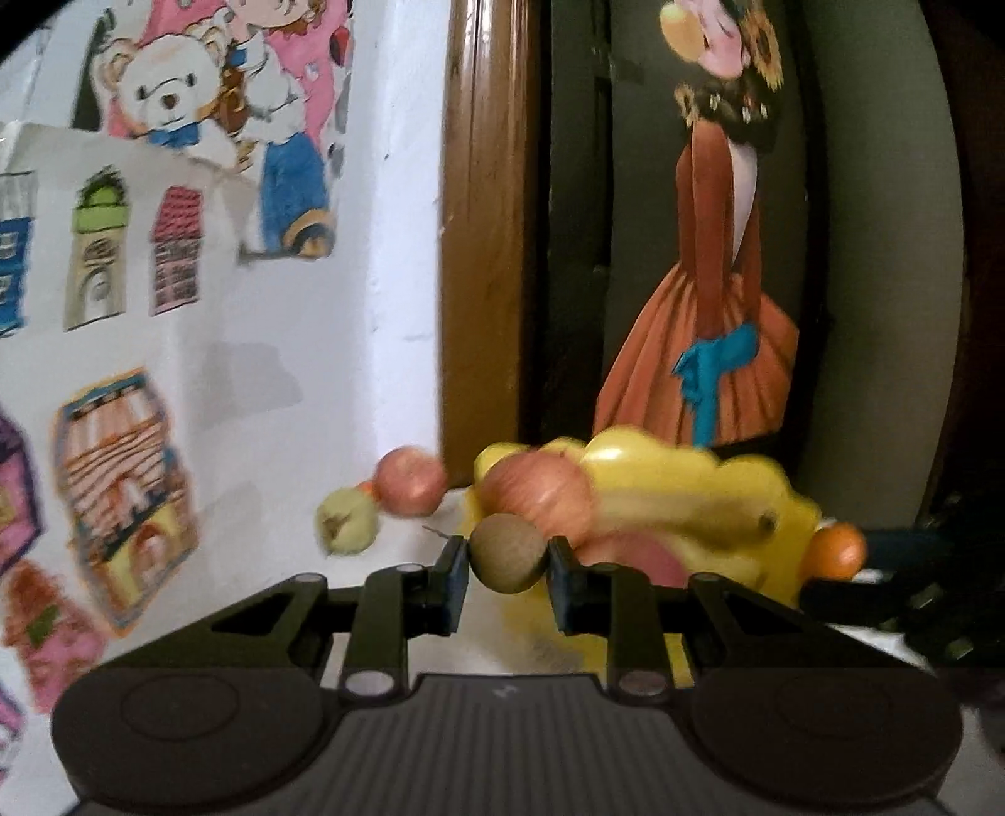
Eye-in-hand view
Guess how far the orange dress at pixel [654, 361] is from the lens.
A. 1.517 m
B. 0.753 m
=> B. 0.753 m
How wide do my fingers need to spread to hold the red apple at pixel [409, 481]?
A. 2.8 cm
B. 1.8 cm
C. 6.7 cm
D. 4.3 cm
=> C. 6.7 cm
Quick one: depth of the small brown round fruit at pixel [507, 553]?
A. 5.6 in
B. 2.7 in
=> A. 5.6 in
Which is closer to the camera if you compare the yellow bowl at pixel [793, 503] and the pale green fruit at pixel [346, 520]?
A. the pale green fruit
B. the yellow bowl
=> B. the yellow bowl
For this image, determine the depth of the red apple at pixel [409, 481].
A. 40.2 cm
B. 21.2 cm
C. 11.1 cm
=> A. 40.2 cm
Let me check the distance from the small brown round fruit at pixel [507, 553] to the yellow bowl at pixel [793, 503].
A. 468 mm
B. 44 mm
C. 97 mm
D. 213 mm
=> D. 213 mm
